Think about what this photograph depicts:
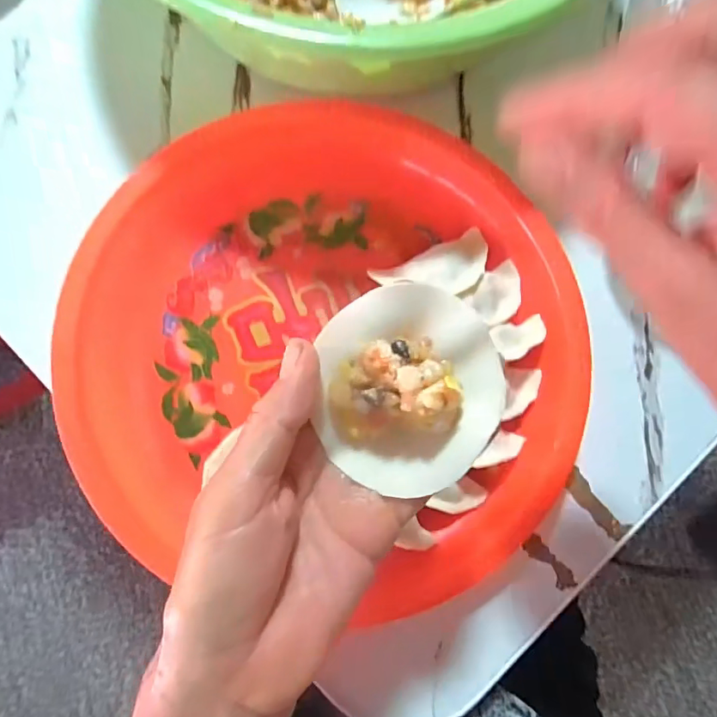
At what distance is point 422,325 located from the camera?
19.8cm

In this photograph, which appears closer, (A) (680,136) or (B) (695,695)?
(A) (680,136)

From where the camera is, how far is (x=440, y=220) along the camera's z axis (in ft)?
1.115

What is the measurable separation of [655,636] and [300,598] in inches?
40.14

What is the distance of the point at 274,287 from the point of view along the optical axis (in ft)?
1.073

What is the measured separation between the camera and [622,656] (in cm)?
87.4

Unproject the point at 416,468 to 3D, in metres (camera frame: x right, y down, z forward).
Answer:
(0.022, 0.042, 0.187)

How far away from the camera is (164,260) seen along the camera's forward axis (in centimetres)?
31.9

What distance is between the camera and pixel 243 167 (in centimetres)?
32.7

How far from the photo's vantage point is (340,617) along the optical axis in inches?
6.96

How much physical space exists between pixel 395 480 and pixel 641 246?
11.1 centimetres

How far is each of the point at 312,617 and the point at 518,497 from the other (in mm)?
162

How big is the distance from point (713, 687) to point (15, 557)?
51.58 inches

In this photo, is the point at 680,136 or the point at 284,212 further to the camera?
the point at 284,212

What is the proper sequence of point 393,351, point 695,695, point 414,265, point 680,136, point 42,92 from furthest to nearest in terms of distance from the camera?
point 695,695 > point 42,92 > point 414,265 > point 393,351 > point 680,136

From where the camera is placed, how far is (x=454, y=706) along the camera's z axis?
283 millimetres

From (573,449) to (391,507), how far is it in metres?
0.156

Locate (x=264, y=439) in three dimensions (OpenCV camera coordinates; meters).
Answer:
(-0.031, 0.028, 0.170)

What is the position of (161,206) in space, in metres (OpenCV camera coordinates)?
(-0.114, -0.085, 0.312)

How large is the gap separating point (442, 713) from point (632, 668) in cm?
82.7

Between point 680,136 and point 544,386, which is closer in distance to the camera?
point 680,136

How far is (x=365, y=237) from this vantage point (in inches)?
13.41

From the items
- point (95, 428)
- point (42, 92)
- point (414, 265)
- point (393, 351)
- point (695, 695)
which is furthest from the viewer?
point (695, 695)
